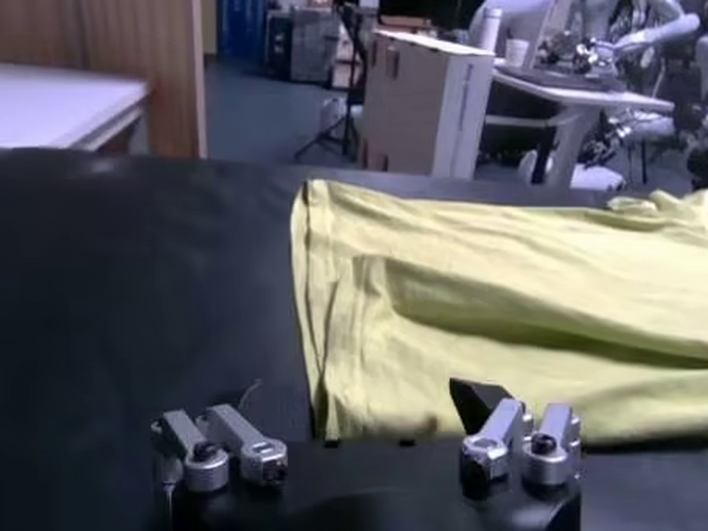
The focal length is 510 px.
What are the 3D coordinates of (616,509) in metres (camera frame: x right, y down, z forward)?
(0.110, 0.102, 0.215)

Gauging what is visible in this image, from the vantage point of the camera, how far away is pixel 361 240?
420 millimetres

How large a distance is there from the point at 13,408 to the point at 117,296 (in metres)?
0.10

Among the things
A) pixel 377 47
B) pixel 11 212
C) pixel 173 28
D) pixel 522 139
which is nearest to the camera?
pixel 11 212

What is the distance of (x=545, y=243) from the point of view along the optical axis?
0.45 meters

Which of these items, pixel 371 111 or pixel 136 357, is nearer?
pixel 136 357

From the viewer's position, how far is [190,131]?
1.04m

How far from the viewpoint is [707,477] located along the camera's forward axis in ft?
0.78

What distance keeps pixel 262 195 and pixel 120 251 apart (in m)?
0.16

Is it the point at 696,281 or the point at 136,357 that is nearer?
the point at 136,357

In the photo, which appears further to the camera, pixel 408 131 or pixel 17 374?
pixel 408 131

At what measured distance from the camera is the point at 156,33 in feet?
3.30

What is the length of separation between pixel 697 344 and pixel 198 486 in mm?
298

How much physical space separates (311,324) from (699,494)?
0.681 ft

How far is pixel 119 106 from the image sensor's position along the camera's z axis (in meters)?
0.85

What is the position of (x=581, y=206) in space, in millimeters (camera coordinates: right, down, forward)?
(251, -65, 572)

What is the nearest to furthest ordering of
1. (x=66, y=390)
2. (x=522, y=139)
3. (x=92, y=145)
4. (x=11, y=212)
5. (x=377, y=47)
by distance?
1. (x=66, y=390)
2. (x=11, y=212)
3. (x=92, y=145)
4. (x=377, y=47)
5. (x=522, y=139)

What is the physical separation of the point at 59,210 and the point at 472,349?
351mm

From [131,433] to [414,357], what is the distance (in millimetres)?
153

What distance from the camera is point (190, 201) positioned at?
0.47m

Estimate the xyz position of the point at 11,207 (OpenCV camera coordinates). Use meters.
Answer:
(-0.287, -0.048, 0.417)

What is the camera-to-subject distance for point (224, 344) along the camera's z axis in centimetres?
29.1

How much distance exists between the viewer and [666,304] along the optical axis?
14.99 inches
